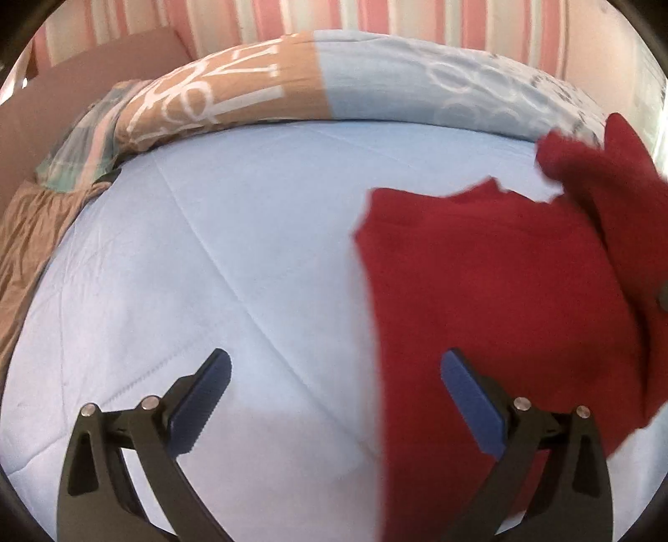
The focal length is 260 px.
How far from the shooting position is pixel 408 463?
0.10 meters

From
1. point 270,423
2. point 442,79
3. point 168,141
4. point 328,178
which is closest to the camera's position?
point 270,423

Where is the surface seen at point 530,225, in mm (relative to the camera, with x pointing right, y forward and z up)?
(171, 173, 43)

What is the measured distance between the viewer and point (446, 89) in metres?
0.34

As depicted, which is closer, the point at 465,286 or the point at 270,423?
the point at 270,423

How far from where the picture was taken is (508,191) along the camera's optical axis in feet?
0.71

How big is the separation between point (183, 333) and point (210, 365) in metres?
0.11

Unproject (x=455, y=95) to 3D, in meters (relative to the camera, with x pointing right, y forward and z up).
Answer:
(0.216, 0.337, 0.318)

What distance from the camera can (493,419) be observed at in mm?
60

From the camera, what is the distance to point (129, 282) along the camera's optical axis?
211 mm

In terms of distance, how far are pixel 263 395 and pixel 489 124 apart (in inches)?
21.26

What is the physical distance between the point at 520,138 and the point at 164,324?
64.2 centimetres

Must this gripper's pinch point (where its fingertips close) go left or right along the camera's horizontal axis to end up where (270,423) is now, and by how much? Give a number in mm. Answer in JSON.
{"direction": "left", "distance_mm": 38}

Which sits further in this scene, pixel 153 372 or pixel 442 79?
pixel 442 79

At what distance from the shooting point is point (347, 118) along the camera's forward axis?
413 millimetres

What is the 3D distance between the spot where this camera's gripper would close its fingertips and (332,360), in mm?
32

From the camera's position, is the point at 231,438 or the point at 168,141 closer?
the point at 231,438

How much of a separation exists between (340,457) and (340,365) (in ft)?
0.19

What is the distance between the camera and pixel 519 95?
1.024 ft

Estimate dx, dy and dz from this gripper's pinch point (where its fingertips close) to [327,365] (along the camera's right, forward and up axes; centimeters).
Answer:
(-0.4, 2.4, -2.3)

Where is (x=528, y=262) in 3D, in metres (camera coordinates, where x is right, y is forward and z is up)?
(0.148, 0.155, 0.009)

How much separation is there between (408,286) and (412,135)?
320 mm

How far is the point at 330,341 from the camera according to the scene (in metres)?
0.17

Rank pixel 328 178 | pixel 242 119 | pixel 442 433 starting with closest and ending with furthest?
pixel 442 433
pixel 328 178
pixel 242 119

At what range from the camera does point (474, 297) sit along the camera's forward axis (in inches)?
5.78

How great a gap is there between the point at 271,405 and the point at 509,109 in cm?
57.3

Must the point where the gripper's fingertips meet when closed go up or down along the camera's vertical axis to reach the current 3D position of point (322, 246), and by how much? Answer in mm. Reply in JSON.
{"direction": "up", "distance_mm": 58}
